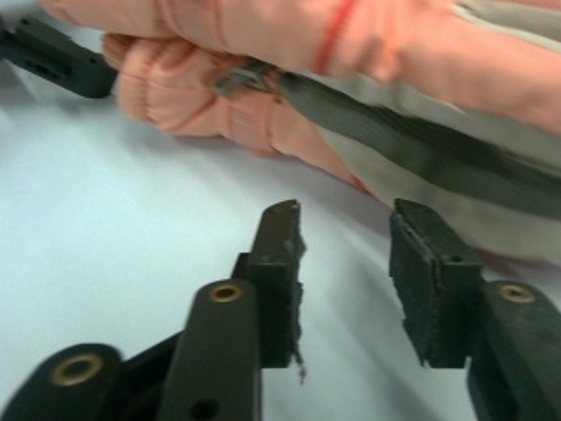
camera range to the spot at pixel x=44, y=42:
0.168 metres
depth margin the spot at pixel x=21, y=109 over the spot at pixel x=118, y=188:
0.037 metres
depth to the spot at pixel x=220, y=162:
0.163 metres
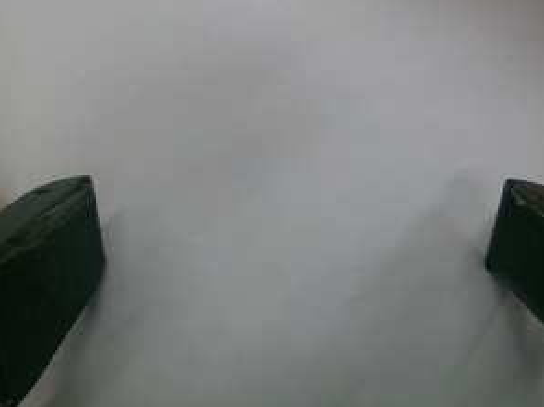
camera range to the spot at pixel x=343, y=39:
0.127 metres
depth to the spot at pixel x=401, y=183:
0.108 metres
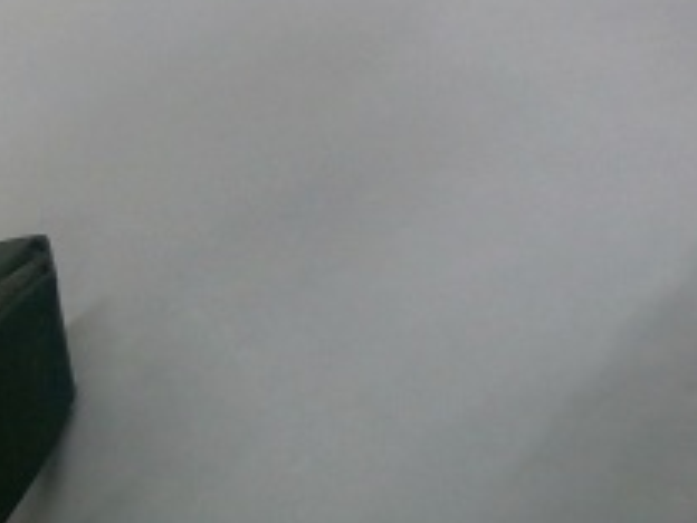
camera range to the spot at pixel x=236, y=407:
0.097 metres
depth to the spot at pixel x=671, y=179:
0.112 metres
